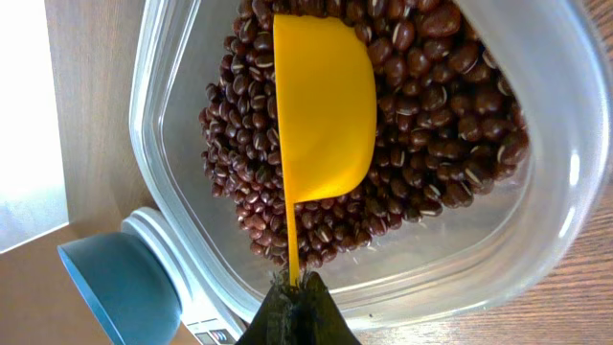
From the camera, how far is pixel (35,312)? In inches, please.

35.6

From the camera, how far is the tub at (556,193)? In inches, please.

1.8

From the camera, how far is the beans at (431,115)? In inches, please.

3.4

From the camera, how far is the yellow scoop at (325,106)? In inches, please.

3.6

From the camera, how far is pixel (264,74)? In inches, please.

4.5

